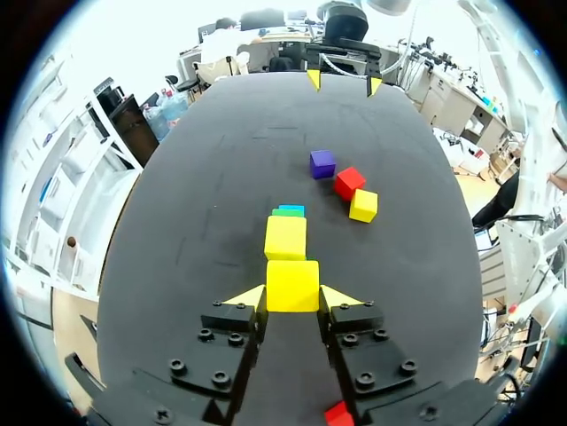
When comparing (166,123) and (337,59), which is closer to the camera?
(166,123)

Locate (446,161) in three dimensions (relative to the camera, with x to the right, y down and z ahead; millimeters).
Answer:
(356, -130, 308)

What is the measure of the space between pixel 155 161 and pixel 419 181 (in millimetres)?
536

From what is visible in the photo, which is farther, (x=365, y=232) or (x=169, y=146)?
(x=169, y=146)

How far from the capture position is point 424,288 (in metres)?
0.194

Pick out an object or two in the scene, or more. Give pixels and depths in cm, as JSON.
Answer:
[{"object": "placed yellow cube", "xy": [285, 236], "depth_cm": 14.0}]

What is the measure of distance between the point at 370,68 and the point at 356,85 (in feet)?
0.959

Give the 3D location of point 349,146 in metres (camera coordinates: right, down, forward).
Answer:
(0.105, -0.129, 0.313)

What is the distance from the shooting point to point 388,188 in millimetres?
269

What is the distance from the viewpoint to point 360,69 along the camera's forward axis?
1.886 m

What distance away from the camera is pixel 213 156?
0.308 m

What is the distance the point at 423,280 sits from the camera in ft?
0.653

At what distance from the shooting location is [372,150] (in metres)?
0.310

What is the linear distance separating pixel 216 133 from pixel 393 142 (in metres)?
0.371

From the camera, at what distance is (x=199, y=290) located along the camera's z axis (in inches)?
7.93

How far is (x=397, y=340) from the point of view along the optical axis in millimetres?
166

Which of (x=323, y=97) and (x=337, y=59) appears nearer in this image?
(x=323, y=97)

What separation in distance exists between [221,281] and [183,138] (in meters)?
0.332
